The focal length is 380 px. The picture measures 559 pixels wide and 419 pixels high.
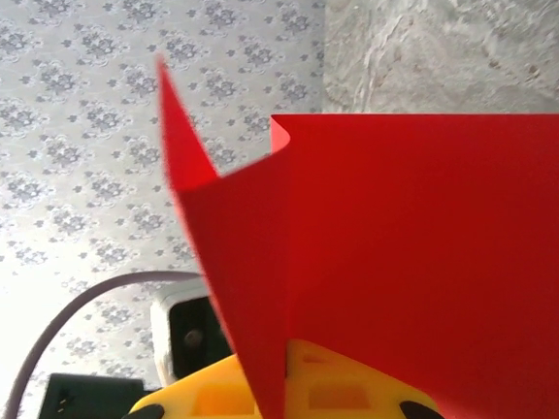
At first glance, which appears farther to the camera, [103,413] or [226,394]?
[103,413]

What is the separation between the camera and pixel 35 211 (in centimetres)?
58.9

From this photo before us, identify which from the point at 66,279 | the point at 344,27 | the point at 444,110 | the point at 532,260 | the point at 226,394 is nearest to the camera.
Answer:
the point at 226,394

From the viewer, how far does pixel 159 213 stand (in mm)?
635

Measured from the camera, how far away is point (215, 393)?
7.1 cm

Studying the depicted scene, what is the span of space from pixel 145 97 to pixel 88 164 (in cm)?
13.9

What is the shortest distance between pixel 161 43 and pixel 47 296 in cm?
45.1

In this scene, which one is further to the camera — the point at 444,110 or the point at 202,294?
the point at 444,110

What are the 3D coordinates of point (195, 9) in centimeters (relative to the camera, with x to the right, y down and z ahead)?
(-13.3, -31.7, 60.1)

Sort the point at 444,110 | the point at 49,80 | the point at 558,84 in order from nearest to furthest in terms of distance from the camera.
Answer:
the point at 558,84 < the point at 444,110 < the point at 49,80

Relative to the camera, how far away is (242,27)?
0.621 m

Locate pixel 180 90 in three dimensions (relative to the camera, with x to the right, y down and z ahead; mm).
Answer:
(-161, -192, 614)

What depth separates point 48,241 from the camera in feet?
1.968

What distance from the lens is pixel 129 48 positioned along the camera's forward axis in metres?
0.587

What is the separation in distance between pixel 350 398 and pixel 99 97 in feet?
2.071

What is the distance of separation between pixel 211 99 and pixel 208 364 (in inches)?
20.27

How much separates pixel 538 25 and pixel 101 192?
1.938 feet

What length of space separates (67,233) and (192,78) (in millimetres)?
323

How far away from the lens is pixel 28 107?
0.566 metres

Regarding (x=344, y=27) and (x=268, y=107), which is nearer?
(x=344, y=27)

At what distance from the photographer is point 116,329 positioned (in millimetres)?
642

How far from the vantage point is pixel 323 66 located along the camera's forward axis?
0.601 meters

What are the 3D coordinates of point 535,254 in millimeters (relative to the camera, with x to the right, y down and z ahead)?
(98, 17, 144)
